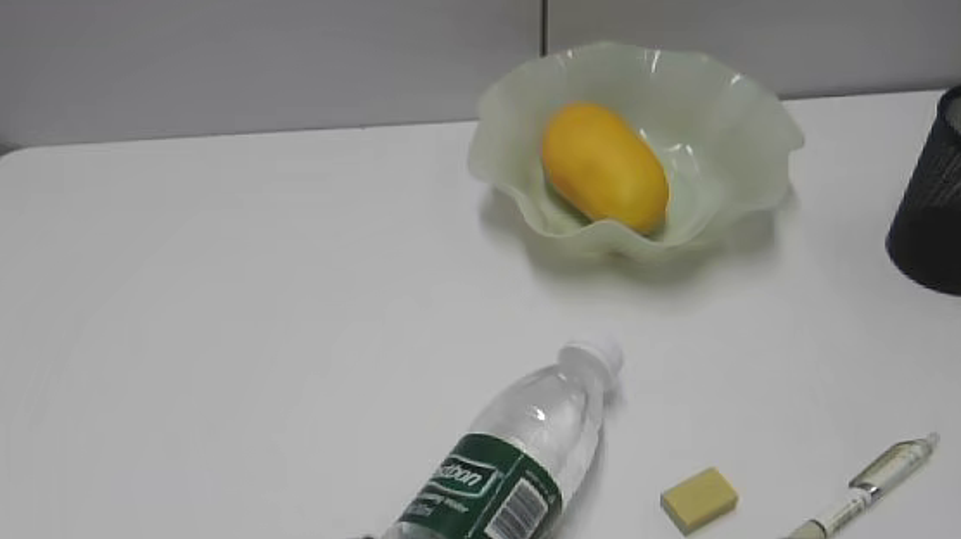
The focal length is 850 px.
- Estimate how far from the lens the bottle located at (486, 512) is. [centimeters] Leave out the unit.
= 35.8
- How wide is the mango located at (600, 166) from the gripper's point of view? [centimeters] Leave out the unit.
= 5.9
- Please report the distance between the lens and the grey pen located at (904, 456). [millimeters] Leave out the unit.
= 441
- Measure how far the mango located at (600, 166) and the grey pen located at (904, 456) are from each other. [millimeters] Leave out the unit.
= 248
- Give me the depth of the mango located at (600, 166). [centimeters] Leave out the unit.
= 53.4
